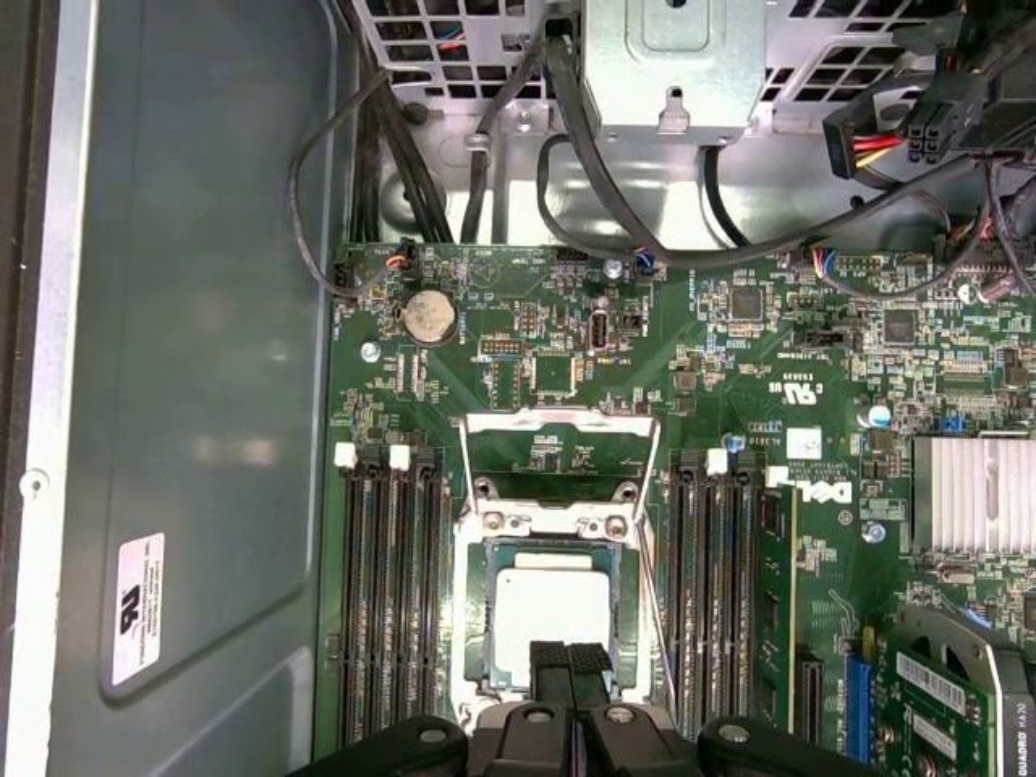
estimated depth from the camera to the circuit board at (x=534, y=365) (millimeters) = 251
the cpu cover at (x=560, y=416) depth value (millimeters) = 246
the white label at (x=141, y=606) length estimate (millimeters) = 31
